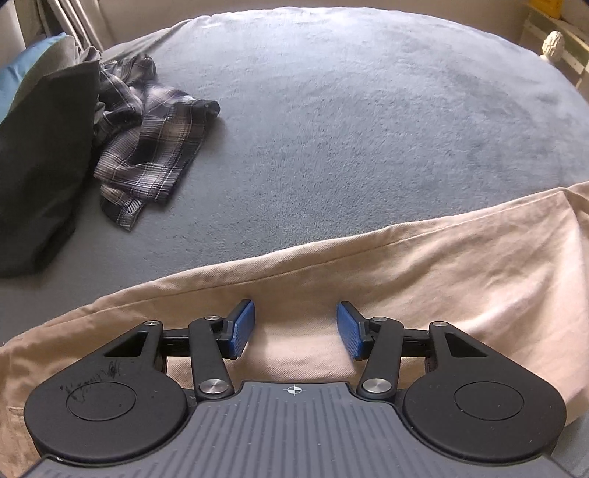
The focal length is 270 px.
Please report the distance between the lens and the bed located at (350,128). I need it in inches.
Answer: approx. 9.3 inches
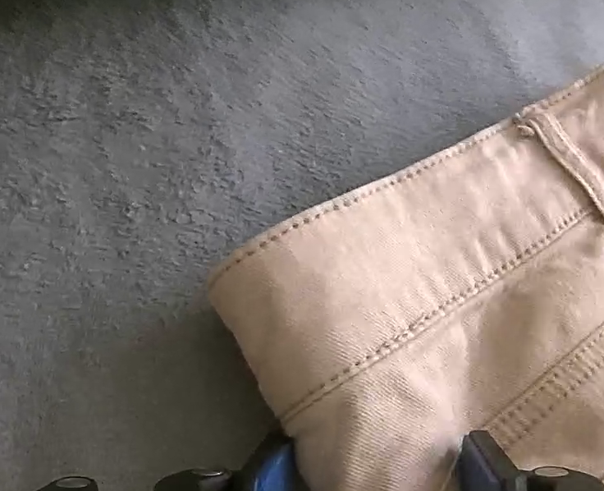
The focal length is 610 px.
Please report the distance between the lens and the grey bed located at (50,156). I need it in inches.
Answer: approx. 7.6 inches
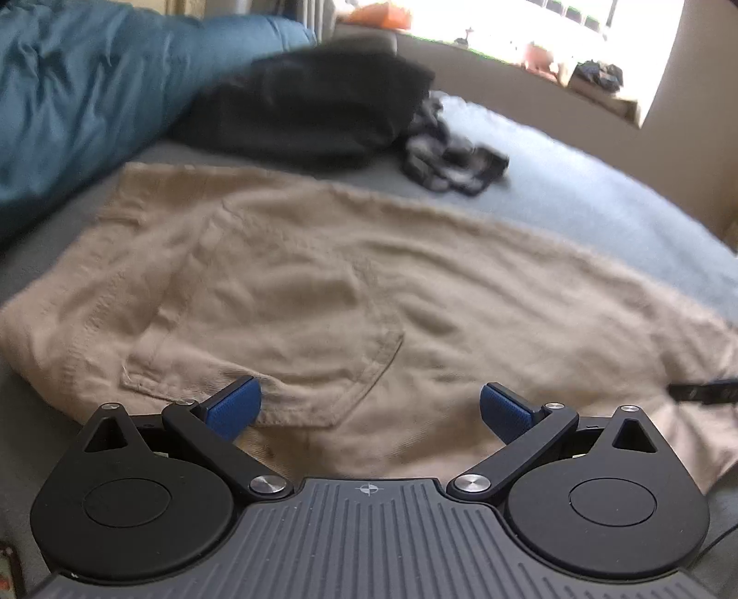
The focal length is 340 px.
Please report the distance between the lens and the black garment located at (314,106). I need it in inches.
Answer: approx. 13.5 inches
